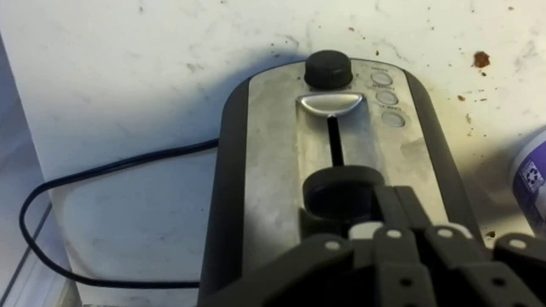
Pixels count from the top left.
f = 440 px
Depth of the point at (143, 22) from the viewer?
Around 29.2 cm.

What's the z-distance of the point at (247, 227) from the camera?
Around 19.9 cm.

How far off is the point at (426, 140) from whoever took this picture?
Around 23.3 cm.

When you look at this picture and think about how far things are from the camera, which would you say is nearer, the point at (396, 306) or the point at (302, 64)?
The point at (396, 306).

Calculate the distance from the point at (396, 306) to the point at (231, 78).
Around 25.1 cm.

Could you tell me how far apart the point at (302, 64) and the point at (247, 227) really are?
Around 12.6 cm.

